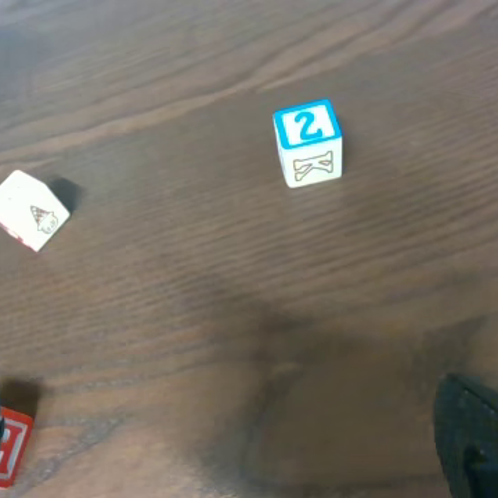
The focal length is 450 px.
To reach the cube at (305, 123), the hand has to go right.
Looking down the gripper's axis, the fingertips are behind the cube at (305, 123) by 16 cm.
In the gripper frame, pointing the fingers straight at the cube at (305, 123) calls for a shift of 5 cm to the right and 3 cm up.
